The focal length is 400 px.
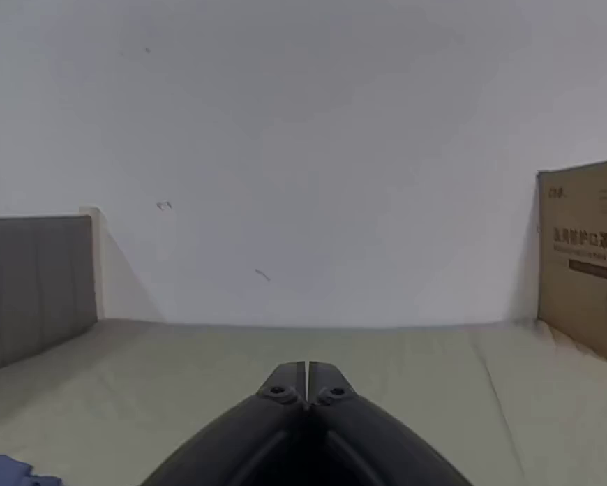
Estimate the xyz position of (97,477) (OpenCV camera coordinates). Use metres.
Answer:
(-0.287, 0.339, 0.454)

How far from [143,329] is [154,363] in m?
0.31

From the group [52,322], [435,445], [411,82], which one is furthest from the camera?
[411,82]

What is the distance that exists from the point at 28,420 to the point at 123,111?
104.4cm

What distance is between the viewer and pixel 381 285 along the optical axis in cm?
124.3

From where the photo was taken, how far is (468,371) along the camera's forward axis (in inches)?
32.88

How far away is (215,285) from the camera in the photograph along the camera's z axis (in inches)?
50.07

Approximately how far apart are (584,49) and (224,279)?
156.7 centimetres

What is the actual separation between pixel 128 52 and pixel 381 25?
2.959ft

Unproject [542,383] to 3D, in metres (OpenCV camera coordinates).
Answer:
(0.505, 0.314, 0.722)

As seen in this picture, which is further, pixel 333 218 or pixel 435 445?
pixel 333 218

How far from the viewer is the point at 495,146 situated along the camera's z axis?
1.19 meters

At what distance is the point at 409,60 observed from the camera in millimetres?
1175

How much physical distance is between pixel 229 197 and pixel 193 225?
151 mm

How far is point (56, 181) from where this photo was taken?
4.180 feet

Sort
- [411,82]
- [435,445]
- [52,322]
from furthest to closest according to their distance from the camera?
1. [411,82]
2. [52,322]
3. [435,445]

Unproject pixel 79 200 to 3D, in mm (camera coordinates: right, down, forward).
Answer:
(-803, -136, 1274)

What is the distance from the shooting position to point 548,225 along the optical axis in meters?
1.14

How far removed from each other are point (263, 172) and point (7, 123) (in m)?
1.11

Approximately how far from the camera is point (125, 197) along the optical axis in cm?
126.5

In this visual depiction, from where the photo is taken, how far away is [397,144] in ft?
3.95

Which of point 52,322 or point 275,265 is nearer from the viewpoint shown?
point 52,322

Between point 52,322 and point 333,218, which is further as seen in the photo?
point 333,218
